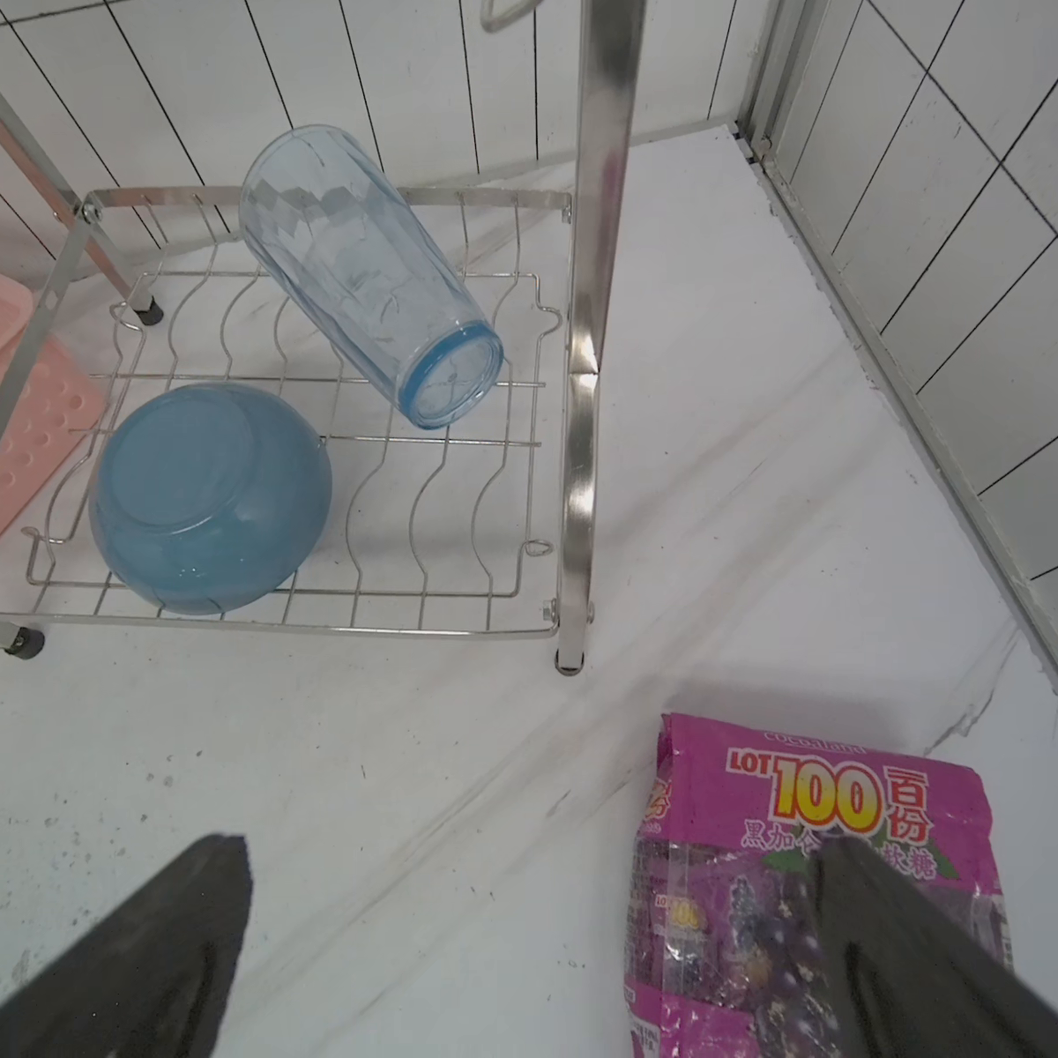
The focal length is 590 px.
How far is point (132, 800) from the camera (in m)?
0.306
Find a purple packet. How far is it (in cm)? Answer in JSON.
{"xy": [807, 795], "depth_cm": 24.5}
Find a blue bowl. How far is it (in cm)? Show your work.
Pixel: (212, 495)
Endpoints: (121, 424), (297, 568)
Apparent span = sqrt((297 - 121)^2 + (568 - 424)^2) = 227 px
Physical span: about 10.3 cm
Distance from the camera = focal length * physical span / apparent span = 590 * 10.3 / 227 = 26.8 cm
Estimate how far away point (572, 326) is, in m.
0.199
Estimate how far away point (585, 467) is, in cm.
21.1
